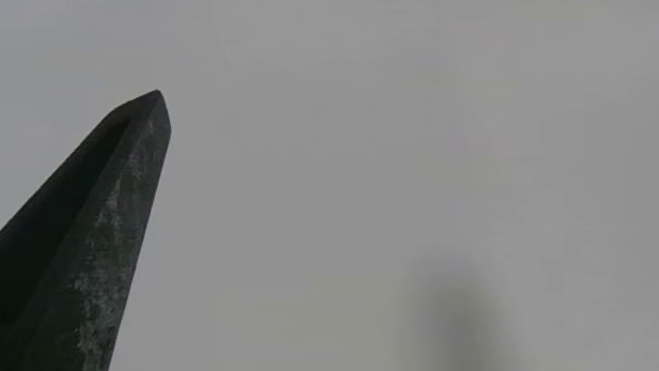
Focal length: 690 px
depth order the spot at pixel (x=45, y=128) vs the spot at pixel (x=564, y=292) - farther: the spot at pixel (x=45, y=128)
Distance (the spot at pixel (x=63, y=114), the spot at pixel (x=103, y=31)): 50 millimeters
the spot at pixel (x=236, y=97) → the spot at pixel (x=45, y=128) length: 69 millimeters
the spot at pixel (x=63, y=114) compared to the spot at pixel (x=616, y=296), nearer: the spot at pixel (x=616, y=296)
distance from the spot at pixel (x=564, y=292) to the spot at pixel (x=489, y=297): 21 millimeters
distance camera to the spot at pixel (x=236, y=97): 257 millimeters
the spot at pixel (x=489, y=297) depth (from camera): 193 millimeters
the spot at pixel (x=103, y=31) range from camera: 292 millimeters
